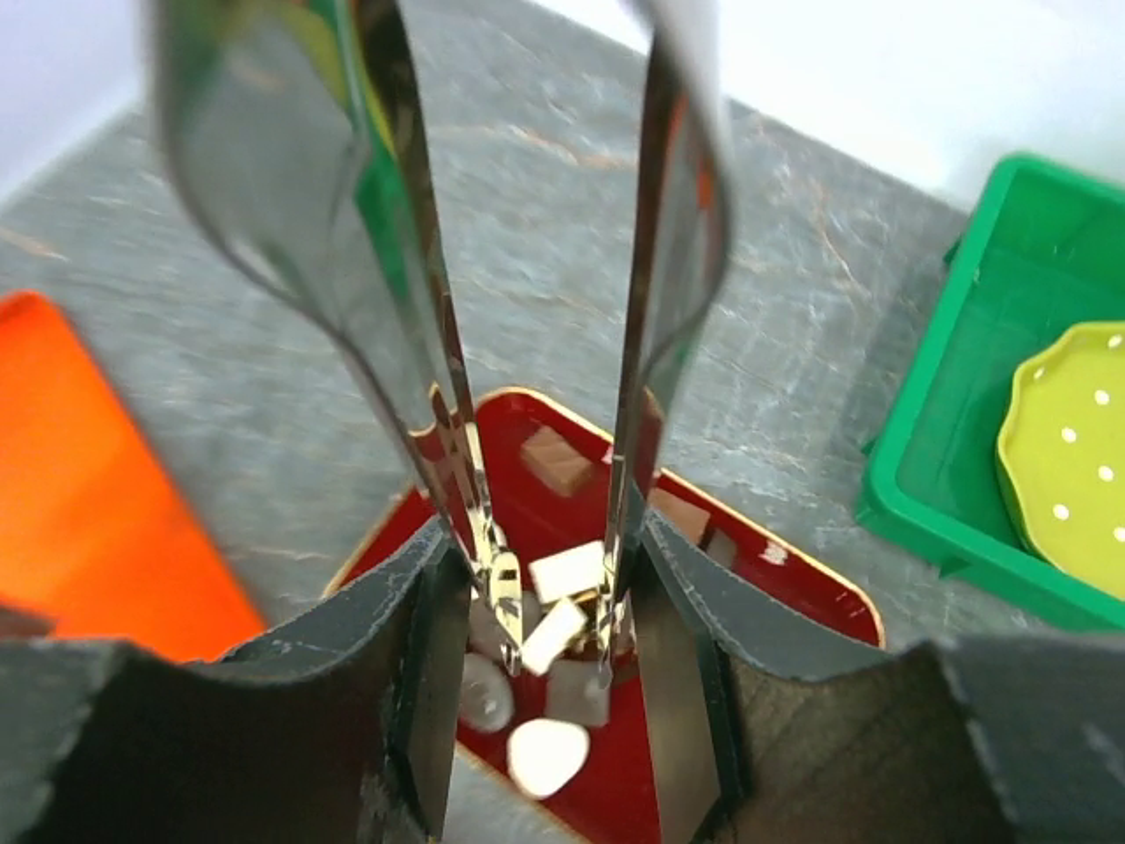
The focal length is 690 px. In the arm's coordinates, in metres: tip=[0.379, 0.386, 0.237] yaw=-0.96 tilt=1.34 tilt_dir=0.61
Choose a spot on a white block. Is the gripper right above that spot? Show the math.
White block: at (568, 572)
Where the gripper would land: (552, 655)
Offset right in the image ≈ 0.008 m
Offset up in the image ≈ 0.038 m
Image right, in the arm's axes = (cos(yaw), sin(yaw)) = (cos(-0.96), sin(-0.96)) = (0.574, -0.819)
Image up, in the arm's axes = (-sin(yaw), cos(yaw)) = (0.819, 0.574)
Move = offset right * image right + offset up * image up = 0.008 * (0.574, -0.819) + 0.038 * (0.819, 0.574) = (0.036, 0.015) m
New position = tip + move = (0.379, 0.386) + (0.036, 0.015) = (0.415, 0.401) m
Length of the move = sqrt(0.036^2 + 0.015^2) = 0.039 m
Lined up (within 0.02 m)? 0.039 >= 0.02, so no
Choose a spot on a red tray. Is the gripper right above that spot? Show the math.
Red tray: at (607, 804)
Where the gripper would land: (552, 655)
Offset right in the image ≈ 0.024 m
Offset up in the image ≈ -0.063 m
Image right, in the arm's axes = (cos(yaw), sin(yaw)) = (cos(-0.96), sin(-0.96)) = (0.574, -0.819)
Image up, in the arm's axes = (-sin(yaw), cos(yaw)) = (0.819, 0.574)
Move = offset right * image right + offset up * image up = 0.024 * (0.574, -0.819) + (-0.063) * (0.819, 0.574) = (-0.038, -0.056) m
New position = tip + move = (0.379, 0.386) + (-0.038, -0.056) = (0.341, 0.330) m
Length of the move = sqrt((-0.038)^2 + (-0.056)^2) = 0.068 m
Lined up (within 0.02 m)? 0.068 >= 0.02, so no
